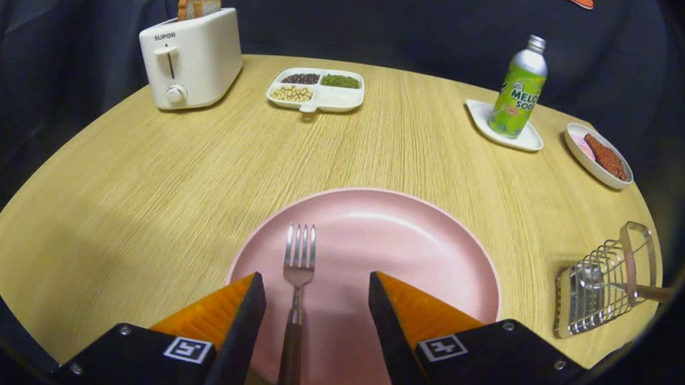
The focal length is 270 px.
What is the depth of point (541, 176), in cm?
29.4
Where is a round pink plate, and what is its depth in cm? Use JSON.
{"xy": [386, 233], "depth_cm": 22.4}
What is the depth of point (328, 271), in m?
0.197
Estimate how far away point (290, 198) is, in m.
0.265
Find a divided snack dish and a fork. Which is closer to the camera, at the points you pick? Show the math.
Divided snack dish: at (338, 100), depth ≈ 40.1 cm
Fork: at (300, 243), depth ≈ 21.3 cm
Compare the depths: 21.3 < 40.1
Closer to the camera: fork
